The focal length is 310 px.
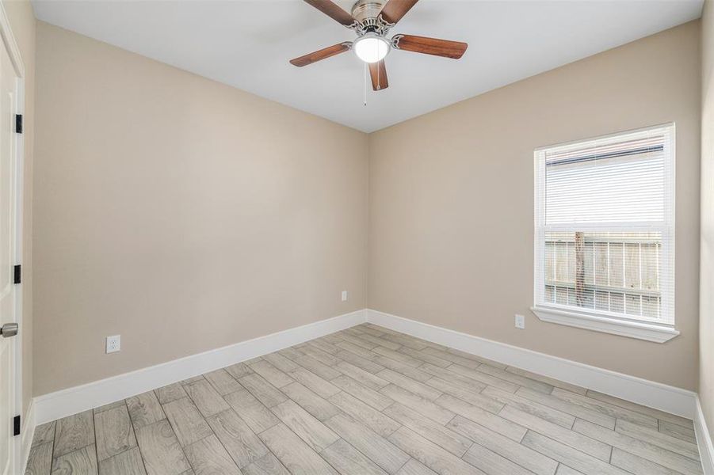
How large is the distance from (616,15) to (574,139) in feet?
2.76

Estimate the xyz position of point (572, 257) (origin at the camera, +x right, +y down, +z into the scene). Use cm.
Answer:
(185, 17, 263)

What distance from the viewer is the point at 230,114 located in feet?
9.73

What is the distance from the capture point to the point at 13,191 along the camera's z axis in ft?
5.23

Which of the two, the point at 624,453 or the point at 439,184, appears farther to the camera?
the point at 439,184

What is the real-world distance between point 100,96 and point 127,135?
0.30m

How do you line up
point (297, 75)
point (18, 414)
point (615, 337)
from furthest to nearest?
1. point (297, 75)
2. point (615, 337)
3. point (18, 414)

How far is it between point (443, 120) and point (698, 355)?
112 inches

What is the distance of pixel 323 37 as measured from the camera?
7.39ft

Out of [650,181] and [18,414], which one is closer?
[18,414]

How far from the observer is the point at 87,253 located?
2213 mm

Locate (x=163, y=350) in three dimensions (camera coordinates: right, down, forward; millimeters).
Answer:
(-1609, 940, 2555)

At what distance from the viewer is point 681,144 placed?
82.7 inches

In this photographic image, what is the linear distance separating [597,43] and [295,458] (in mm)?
3505

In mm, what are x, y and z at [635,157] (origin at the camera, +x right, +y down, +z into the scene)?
(2108, -608, 2320)

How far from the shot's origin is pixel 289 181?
11.3 feet

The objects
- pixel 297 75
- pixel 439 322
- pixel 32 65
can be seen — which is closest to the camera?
pixel 32 65

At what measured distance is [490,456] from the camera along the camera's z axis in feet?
5.79

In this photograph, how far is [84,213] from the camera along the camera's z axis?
2.20 meters

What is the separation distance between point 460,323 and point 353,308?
1448mm

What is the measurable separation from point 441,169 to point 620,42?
5.60ft

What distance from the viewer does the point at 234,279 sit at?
3.01m

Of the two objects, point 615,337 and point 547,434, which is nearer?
point 547,434
